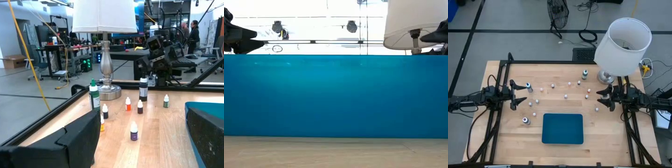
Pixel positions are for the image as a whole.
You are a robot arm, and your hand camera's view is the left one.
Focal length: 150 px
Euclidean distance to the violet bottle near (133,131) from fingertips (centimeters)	29.0
